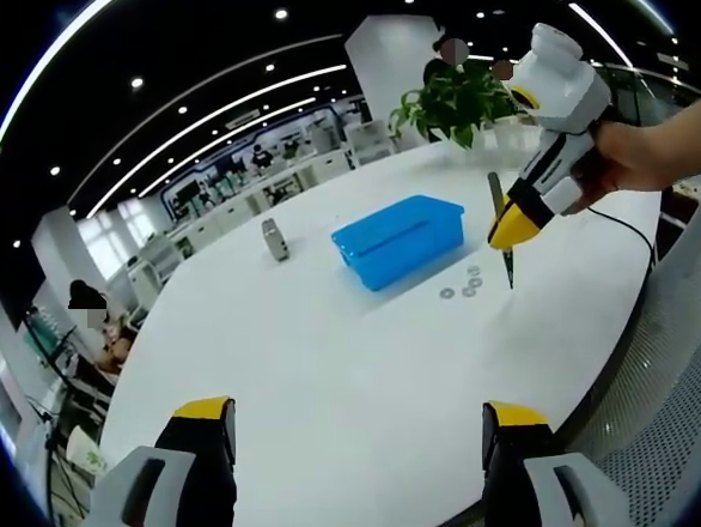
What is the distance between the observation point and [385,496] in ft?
0.382

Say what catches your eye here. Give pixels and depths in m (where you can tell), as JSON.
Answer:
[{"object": "tweezers", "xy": [509, 261], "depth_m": 0.203}, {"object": "container", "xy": [397, 238]}, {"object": "potted plant", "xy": [455, 95], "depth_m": 0.514}]

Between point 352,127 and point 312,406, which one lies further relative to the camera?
point 352,127

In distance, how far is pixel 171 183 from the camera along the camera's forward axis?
176.99 inches

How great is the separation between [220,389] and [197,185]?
5750 millimetres

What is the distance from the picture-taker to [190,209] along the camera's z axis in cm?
470.8

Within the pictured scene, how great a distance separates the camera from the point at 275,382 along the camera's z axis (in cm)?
24.4

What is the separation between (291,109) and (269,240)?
17.268 ft

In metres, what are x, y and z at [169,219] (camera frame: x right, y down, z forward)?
(-4.281, -1.106, 4.791)

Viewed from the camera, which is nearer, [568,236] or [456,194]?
[568,236]

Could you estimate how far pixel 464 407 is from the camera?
0.507 ft

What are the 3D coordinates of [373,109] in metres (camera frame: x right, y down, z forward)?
(0.321, -2.317, 3.278)

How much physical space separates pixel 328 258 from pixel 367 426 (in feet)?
1.029

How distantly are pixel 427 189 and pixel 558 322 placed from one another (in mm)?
464

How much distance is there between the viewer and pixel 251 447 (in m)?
0.180

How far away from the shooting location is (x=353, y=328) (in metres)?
0.276

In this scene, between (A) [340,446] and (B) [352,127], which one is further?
(B) [352,127]

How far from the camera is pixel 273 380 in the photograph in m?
0.247
